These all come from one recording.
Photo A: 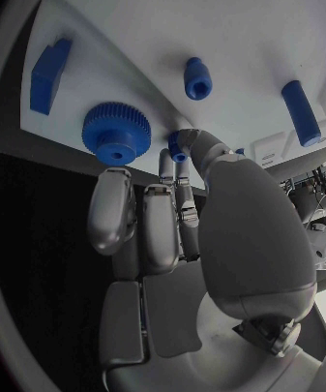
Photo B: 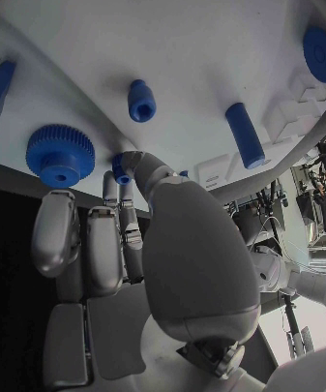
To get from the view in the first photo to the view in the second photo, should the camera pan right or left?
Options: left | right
right
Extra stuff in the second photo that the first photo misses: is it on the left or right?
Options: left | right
right
